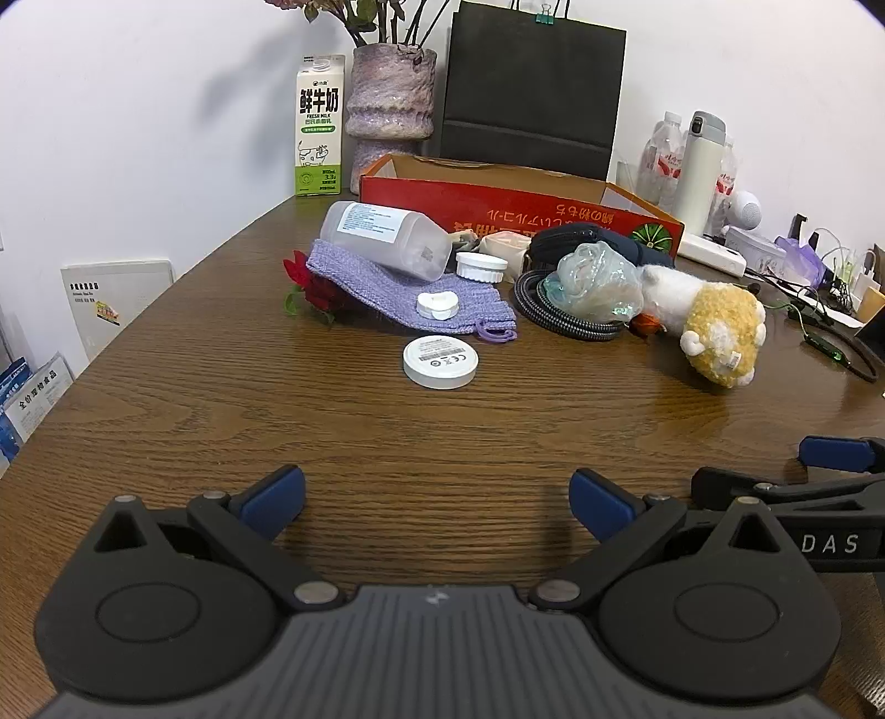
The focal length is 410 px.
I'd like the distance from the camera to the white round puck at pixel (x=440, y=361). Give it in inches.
It's roughly 8.7 in from the lens.

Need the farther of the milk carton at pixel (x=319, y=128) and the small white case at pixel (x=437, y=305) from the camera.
the milk carton

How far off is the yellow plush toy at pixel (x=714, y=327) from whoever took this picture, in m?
That's 0.212 m.

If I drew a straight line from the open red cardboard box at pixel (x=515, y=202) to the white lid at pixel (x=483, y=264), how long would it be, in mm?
Looks like 93 mm.

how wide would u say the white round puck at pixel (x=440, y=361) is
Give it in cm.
I'd estimate 4.0 cm.

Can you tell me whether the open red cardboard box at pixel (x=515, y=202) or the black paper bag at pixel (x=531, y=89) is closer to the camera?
The open red cardboard box, it seems.

